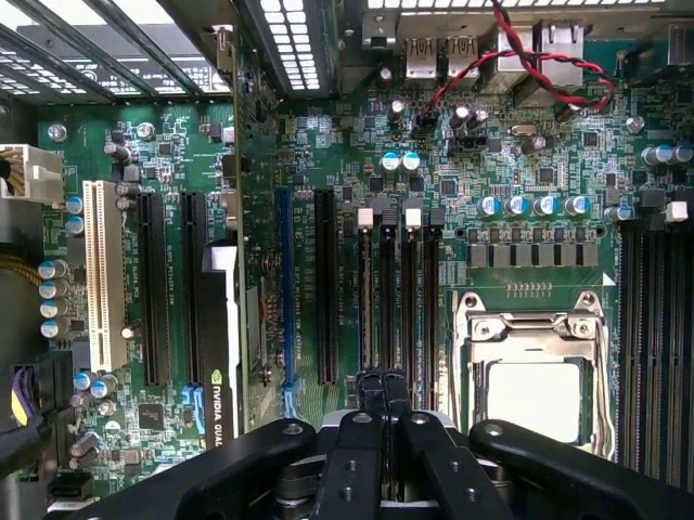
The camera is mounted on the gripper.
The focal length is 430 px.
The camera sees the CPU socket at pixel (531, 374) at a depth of 20 centimeters.
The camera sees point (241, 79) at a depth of 13 centimeters.
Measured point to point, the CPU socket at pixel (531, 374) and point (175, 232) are 18 centimeters apart.
